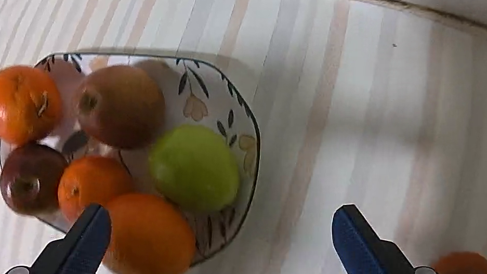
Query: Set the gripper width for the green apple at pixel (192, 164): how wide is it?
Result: 4.8 cm.
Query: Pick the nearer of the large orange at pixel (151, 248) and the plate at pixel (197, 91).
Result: The large orange.
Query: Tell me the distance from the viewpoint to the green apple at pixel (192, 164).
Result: 17.9 cm.
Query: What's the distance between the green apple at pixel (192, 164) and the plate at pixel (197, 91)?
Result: 7.1 cm.
